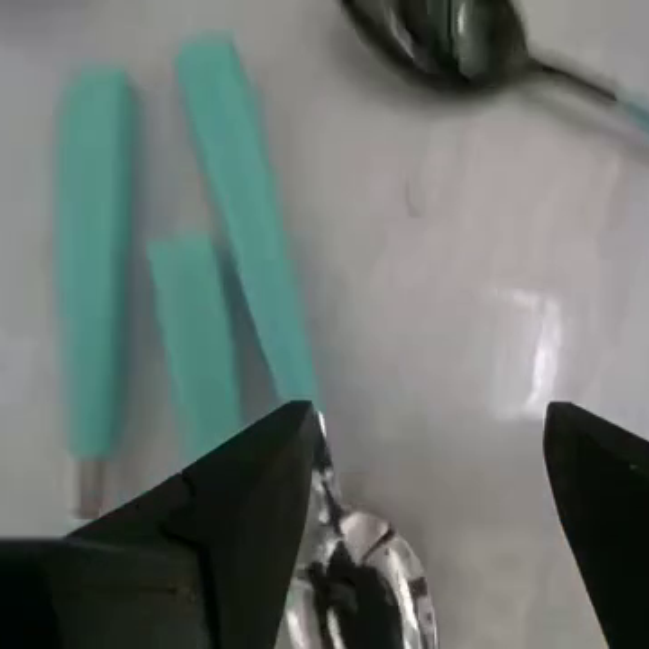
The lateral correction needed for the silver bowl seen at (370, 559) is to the left.
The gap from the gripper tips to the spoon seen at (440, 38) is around 12.2cm.
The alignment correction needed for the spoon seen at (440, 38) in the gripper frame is 0.8cm right and 7.5cm up.
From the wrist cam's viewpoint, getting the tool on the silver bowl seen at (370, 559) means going down.
